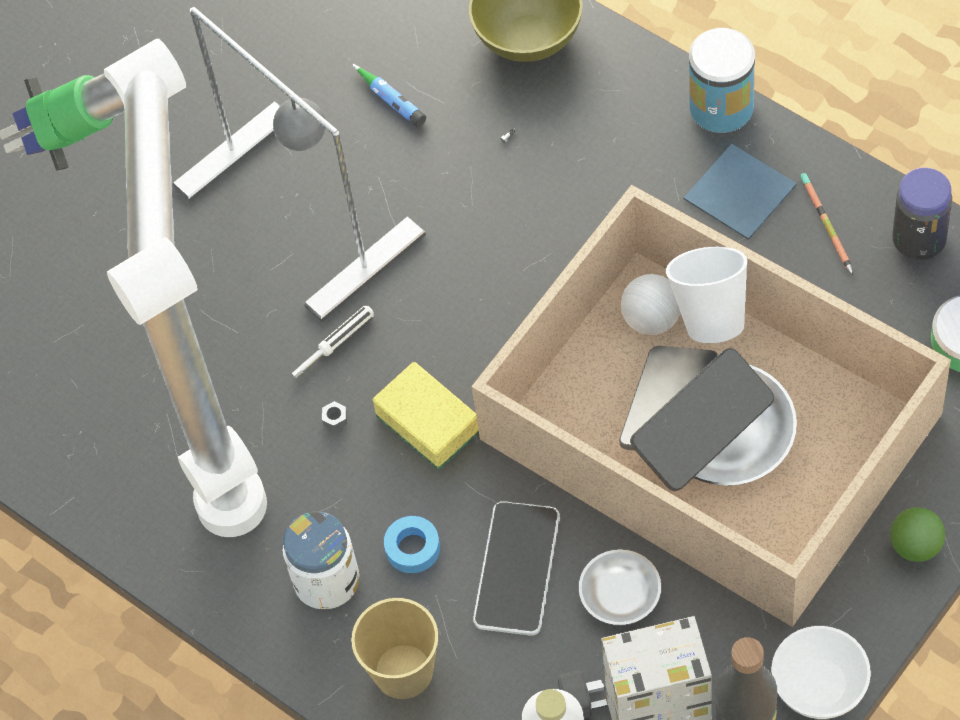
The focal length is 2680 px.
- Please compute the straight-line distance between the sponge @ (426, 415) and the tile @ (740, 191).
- 46 centimeters
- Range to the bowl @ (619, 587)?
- 281 centimeters
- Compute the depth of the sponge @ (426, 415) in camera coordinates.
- 289 centimeters
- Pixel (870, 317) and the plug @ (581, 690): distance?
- 50 centimeters
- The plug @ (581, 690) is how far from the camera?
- 272 centimeters
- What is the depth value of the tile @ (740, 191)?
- 304 centimeters
